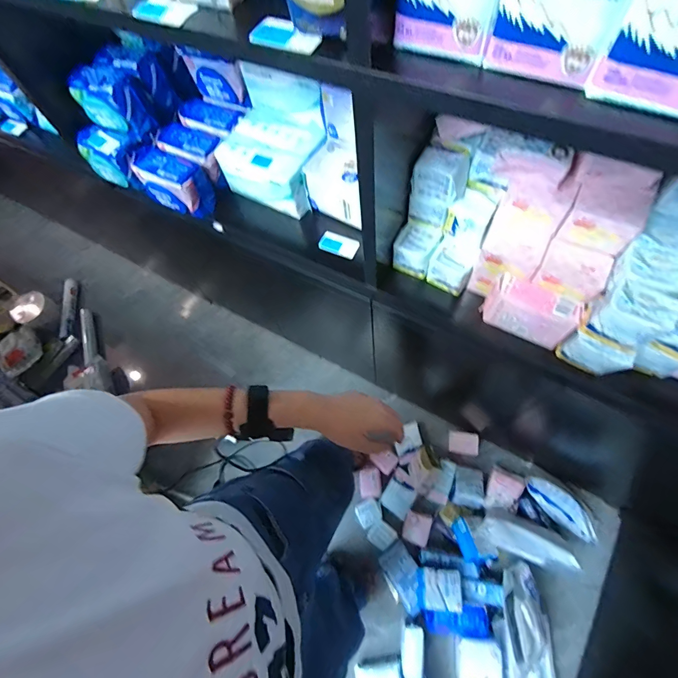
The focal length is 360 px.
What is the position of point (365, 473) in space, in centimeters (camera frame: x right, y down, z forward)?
(8.8, 44.3, 120.3)

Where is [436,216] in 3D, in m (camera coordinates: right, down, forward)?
(0.177, -0.221, 0.659)

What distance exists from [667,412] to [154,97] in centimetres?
155.5

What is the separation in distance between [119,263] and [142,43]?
3.898 ft

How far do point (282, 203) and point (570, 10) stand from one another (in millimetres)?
600

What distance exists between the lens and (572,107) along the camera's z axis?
33.0cm

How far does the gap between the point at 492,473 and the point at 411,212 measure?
913 millimetres

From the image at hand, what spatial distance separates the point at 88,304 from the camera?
1.72 metres

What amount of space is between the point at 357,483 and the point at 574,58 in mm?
1142

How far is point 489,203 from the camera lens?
640mm

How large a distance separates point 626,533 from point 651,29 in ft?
4.21

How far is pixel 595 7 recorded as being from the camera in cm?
27.3

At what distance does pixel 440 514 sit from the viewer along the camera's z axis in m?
1.14

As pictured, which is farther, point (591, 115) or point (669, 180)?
point (669, 180)

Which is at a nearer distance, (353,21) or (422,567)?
(353,21)

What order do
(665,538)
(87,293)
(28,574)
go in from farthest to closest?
(87,293) > (665,538) > (28,574)

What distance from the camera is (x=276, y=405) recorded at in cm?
40.8

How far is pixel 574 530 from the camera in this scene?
3.402 ft

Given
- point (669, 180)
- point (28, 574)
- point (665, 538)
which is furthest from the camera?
point (665, 538)

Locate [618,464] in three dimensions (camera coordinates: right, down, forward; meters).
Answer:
(0.871, 0.391, 1.138)

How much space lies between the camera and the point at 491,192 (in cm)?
63.0

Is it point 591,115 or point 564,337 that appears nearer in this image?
point 591,115

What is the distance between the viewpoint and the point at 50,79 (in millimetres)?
1069
